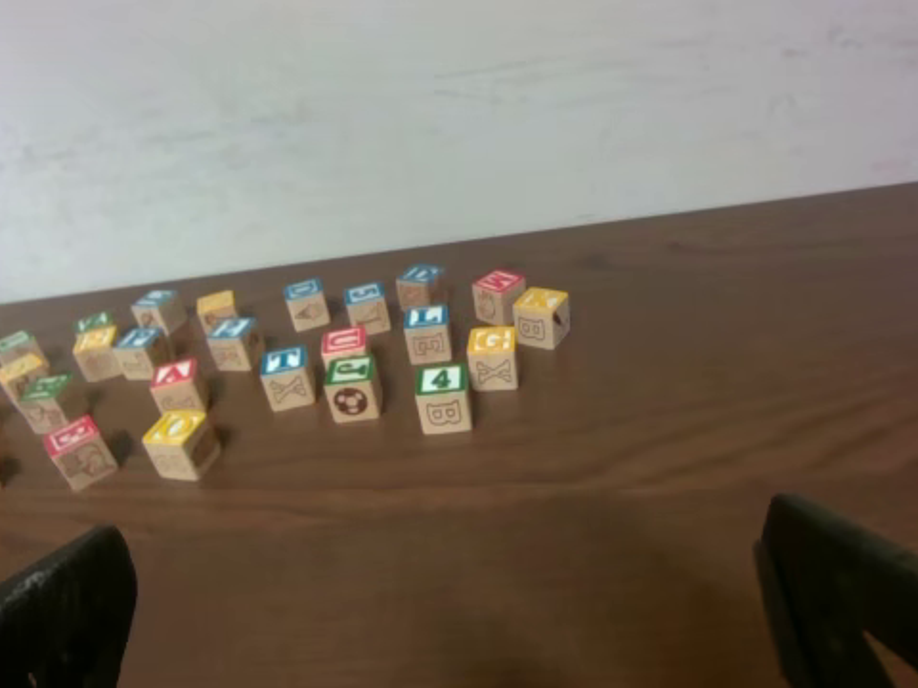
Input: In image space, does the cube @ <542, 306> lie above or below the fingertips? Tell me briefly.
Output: The cube @ <542, 306> appears above the fingertips in the shot.
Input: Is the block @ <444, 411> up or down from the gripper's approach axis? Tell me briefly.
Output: Go down.
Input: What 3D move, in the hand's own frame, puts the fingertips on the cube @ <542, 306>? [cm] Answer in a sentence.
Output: The gripper should go 7.6 centimetres right, 8.3 centimetres down and 32.5 centimetres forward.
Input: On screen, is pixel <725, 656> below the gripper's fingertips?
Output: Yes.
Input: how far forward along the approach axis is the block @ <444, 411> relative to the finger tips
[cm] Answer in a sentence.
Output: Along the gripper's pointing direction, the block @ <444, 411> lies ahead of the fingertips by 24.7 centimetres.
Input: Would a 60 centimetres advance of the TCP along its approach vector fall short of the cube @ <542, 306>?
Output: No
